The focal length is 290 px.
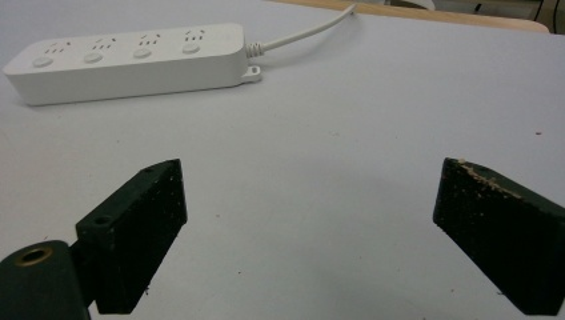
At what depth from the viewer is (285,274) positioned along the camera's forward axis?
141 millimetres

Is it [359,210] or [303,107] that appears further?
[303,107]

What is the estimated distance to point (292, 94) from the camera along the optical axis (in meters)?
0.250

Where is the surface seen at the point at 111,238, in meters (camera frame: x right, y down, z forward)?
(-0.036, 0.016, 0.060)

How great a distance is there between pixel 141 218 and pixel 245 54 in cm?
22.0

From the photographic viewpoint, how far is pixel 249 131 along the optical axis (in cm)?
21.7

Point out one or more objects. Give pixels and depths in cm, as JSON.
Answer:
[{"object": "strip", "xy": [125, 62], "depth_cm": 24.1}]

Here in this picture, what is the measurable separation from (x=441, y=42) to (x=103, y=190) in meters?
0.345

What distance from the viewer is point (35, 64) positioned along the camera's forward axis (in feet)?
0.787

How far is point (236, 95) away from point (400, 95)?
5.49 inches

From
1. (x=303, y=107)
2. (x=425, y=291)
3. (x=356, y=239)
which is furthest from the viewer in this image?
(x=303, y=107)

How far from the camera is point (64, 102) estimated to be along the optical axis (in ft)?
0.833

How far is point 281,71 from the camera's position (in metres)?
0.280

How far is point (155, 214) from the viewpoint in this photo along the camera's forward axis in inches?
3.03

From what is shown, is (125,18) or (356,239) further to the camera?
(125,18)

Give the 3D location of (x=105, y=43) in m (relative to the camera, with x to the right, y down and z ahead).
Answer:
(-0.164, -0.109, 0.268)

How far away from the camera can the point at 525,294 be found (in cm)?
6.9

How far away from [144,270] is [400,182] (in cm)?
15.1
